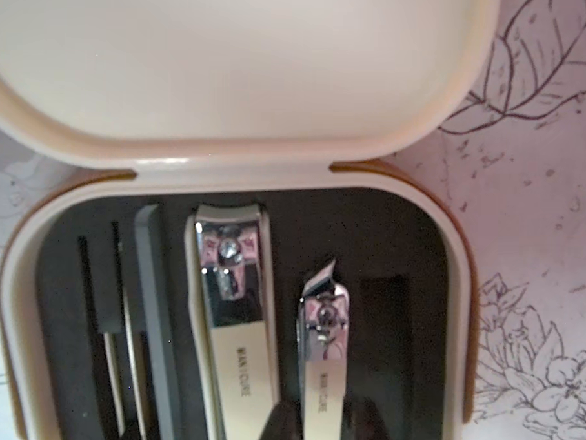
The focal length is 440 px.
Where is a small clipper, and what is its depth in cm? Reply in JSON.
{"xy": [326, 298], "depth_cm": 10.5}
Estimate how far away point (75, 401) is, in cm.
10.7
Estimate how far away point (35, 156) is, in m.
0.11
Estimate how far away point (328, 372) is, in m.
0.11
